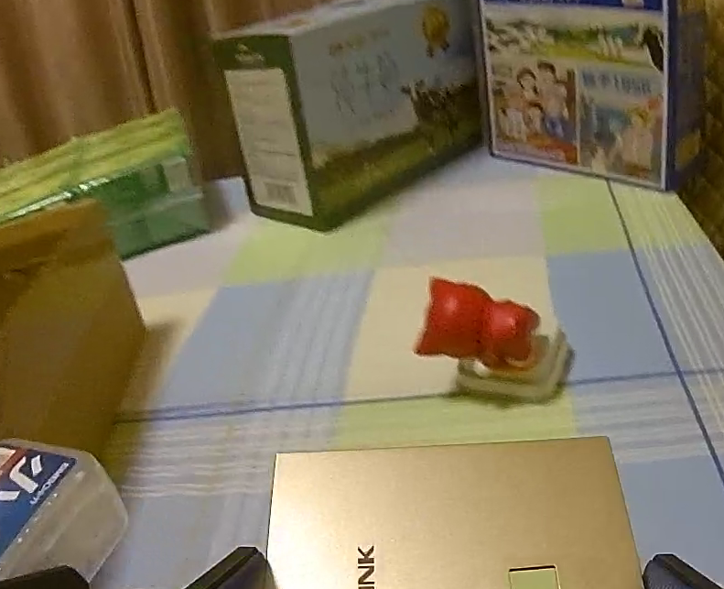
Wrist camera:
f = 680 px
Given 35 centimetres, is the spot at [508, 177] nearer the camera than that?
No.
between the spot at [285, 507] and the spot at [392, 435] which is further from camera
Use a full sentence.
In terms of distance to the camera, between the spot at [285, 507] and the spot at [392, 435] the larger belongs to the spot at [392, 435].
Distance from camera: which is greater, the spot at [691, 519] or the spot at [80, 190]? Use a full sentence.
Seen from the camera, of the spot at [691, 519] and the spot at [80, 190] the further one is the spot at [80, 190].
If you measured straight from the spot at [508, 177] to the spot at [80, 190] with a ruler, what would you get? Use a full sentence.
Taking depth into account, the spot at [508, 177] and the spot at [80, 190] are 45.5 centimetres apart.
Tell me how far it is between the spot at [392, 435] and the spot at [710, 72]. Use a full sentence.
Going straight from the spot at [392, 435] to the spot at [710, 72] covers 57.9 centimetres.
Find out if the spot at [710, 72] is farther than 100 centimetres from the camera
No.
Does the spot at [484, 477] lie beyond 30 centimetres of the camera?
No.
